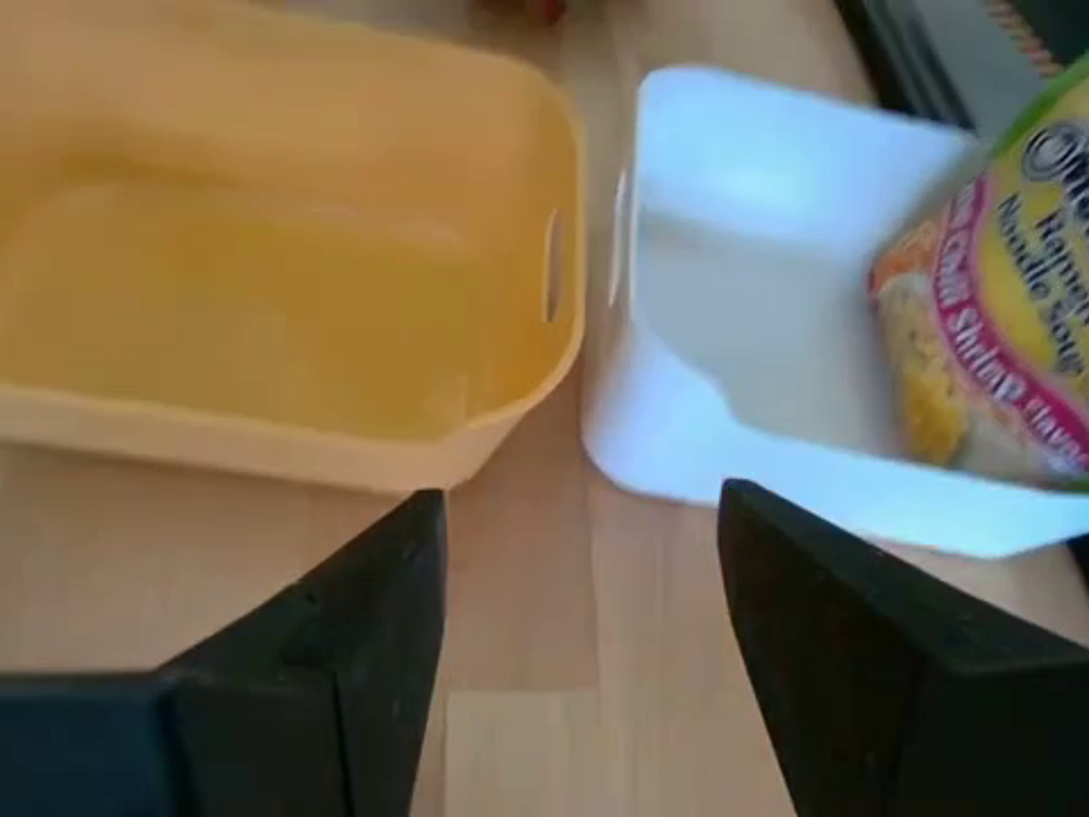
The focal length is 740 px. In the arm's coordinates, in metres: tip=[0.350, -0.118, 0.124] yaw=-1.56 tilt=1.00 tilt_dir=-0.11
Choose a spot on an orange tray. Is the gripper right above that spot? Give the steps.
Orange tray: pixel (209, 296)
Where the gripper would land: (452, 736)
Gap right in the image ≈ -0.098 m
Gap up in the image ≈ 0.145 m
Image right, in the arm's axes = (cos(yaw), sin(yaw)) = (cos(-1.56), sin(-1.56)) = (0.011, -1.000)
Image up, in the arm's axes = (-sin(yaw), cos(yaw)) = (1.000, 0.011)
Move = gap right × image right + gap up × image up = -0.098 × (0.011, -1.000) + 0.145 × (1.000, 0.011) = (0.144, 0.100) m
Target = tip + move = (0.350, -0.118) + (0.144, 0.100) = (0.494, -0.018) m
Distance to move = √(0.144² + 0.100²) = 0.175 m
Lined up (within 0.02 m)? 0.175 ≥ 0.02, so no
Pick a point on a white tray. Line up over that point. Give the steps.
White tray: pixel (799, 389)
Where the gripper would land: (452, 736)
Gap right in the image ≈ 0.134 m
Gap up in the image ≈ 0.136 m
Image right, in the arm's axes = (cos(yaw), sin(yaw)) = (cos(-1.56), sin(-1.56)) = (0.011, -1.000)
Image up, in the arm's axes = (-sin(yaw), cos(yaw)) = (1.000, 0.011)
Move = gap right × image right + gap up × image up = 0.134 × (0.011, -1.000) + 0.136 × (1.000, 0.011) = (0.137, -0.133) m
Target = tip + move = (0.350, -0.118) + (0.137, -0.133) = (0.487, -0.251) m
Distance to move = √(0.137² + (-0.133)²) = 0.191 m
Lined up to begin with (within 0.02 m)? 0.191 ≥ 0.02, so no
